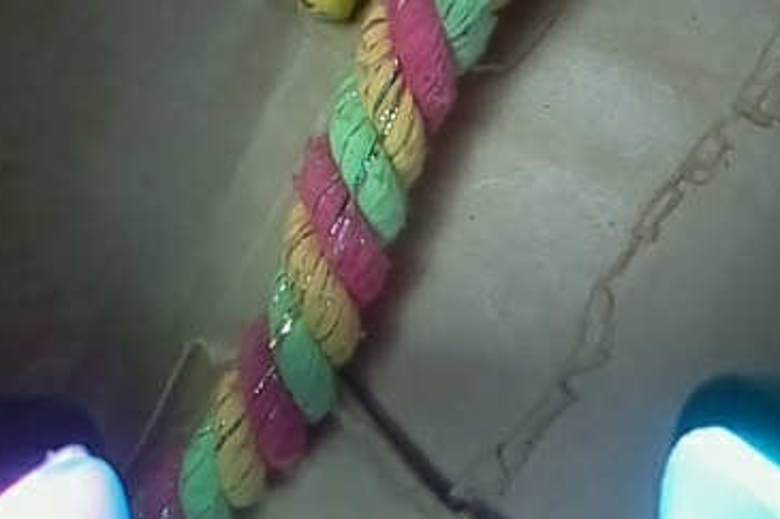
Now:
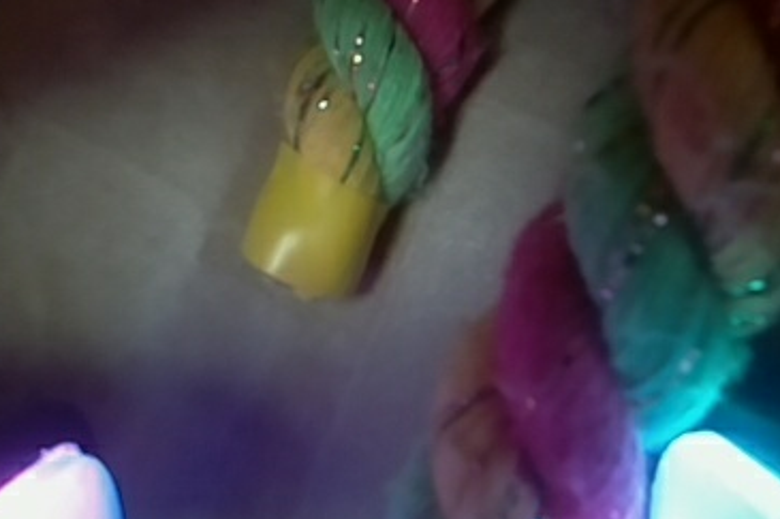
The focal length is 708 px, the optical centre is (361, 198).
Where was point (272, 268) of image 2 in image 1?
out of view
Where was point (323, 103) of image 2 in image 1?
out of view
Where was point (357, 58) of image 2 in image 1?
out of view
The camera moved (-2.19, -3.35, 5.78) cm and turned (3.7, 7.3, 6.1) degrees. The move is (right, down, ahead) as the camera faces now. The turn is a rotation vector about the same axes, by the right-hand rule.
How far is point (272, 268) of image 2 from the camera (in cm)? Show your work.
In image 1: out of view, so can't triangulate
Depth by eye ≈ 6.8 cm
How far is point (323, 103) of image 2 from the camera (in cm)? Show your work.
In image 1: out of view, so can't triangulate
Depth by eye ≈ 6.7 cm
